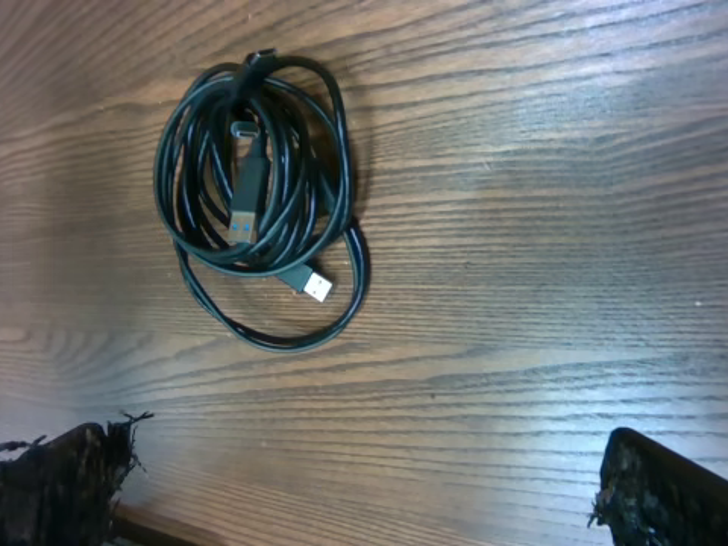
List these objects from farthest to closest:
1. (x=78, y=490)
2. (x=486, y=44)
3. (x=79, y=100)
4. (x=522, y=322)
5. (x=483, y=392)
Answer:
(x=79, y=100), (x=483, y=392), (x=522, y=322), (x=486, y=44), (x=78, y=490)

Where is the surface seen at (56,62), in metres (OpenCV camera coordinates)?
(-0.203, -0.139, 0.323)

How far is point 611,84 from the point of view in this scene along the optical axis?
0.181 metres

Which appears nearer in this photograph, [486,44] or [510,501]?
[486,44]

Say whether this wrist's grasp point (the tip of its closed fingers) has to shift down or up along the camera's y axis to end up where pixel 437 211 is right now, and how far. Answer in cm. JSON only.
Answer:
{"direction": "up", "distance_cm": 6.3}

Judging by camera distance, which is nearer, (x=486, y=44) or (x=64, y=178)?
(x=486, y=44)

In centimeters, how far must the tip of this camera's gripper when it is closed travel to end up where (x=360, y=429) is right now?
21.0

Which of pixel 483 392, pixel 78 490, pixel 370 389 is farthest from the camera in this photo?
pixel 370 389

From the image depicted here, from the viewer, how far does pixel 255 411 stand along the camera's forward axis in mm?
337

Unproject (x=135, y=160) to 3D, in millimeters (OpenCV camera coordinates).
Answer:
(-147, -73, 316)

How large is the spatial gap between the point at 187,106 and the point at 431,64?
12.8cm

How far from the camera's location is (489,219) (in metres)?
0.219

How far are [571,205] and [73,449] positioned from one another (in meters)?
0.188

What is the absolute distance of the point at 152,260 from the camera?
1.114 ft

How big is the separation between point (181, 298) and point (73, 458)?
271 mm

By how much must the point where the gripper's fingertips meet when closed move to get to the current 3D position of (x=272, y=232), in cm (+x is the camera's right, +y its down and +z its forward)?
(-4.3, -5.3, 13.4)

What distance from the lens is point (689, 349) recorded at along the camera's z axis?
0.645 feet

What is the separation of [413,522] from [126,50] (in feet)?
1.088

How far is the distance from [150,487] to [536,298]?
39.0 cm

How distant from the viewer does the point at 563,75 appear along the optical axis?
188 millimetres

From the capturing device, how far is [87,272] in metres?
0.383

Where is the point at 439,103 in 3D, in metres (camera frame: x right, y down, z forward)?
(0.033, -0.074, 0.214)

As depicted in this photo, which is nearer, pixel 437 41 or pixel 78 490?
pixel 78 490

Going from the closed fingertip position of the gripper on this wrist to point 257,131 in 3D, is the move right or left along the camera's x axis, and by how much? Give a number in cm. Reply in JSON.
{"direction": "left", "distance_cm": 5.3}

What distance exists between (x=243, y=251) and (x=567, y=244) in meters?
0.145

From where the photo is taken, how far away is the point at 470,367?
247 millimetres

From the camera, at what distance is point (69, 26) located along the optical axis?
0.307 m
